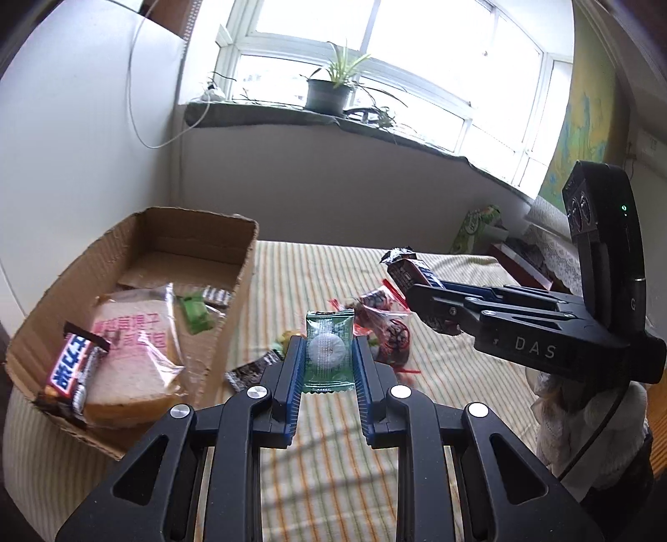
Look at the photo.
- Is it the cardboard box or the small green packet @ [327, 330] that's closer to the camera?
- The small green packet
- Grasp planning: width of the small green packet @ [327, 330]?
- 2.0 centimetres
